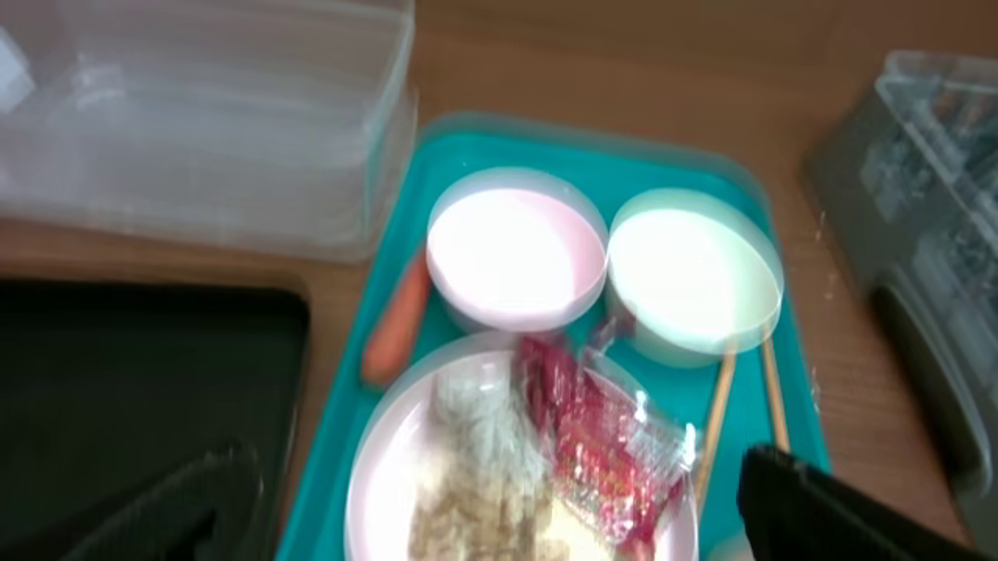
How far from the camera would you say the orange carrot is?
a) 186 millimeters b) 304 millimeters c) 69 millimeters d) 113 millimeters
-> b) 304 millimeters
Find the left/right offset of the orange carrot relative to the tips of the gripper.
a) 66 millimeters to the right b) 66 millimeters to the left
-> b) 66 millimeters to the left
Relative to my fingertips, how far to the side is the teal tray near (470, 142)?
a) 27 millimeters to the left b) 27 millimeters to the right
-> a) 27 millimeters to the left
How far is the teal tray in front of your fingers, counting only the direction they point?
a) 199 millimeters b) 384 millimeters
-> b) 384 millimeters
